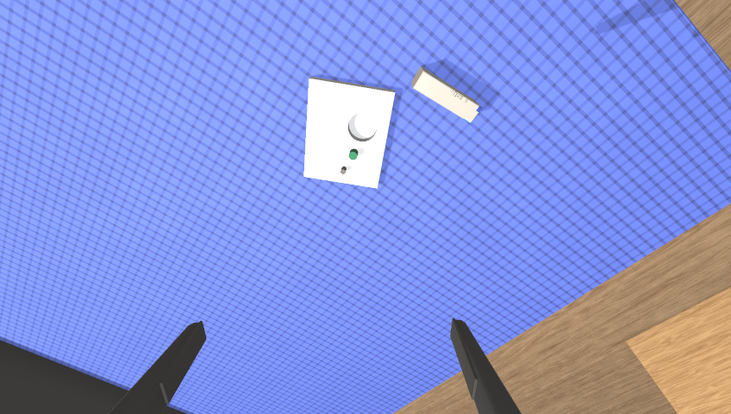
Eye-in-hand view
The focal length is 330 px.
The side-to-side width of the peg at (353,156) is 9 mm.
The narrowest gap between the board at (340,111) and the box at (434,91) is 18 mm.
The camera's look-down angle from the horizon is 59°.
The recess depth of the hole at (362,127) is 10 mm.
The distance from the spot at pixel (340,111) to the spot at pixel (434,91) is 97 mm.
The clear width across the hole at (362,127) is 31 mm.
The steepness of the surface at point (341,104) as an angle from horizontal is 0°.
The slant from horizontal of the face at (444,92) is 0°.
